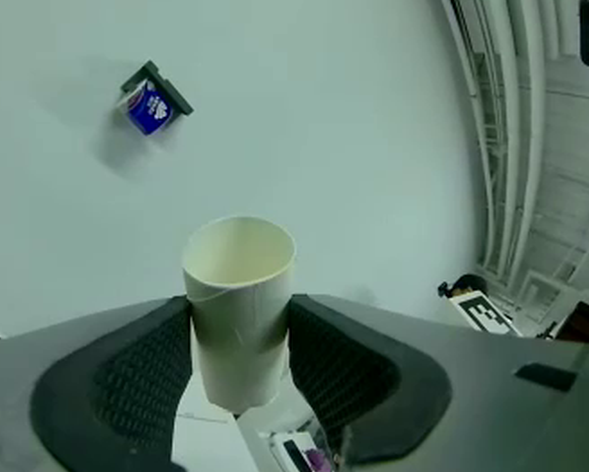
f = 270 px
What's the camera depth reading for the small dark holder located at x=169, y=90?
54 cm

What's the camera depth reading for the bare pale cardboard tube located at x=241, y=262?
12 cm

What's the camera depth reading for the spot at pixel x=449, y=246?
241 cm

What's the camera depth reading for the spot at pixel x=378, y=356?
8 cm

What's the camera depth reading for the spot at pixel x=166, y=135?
66 cm

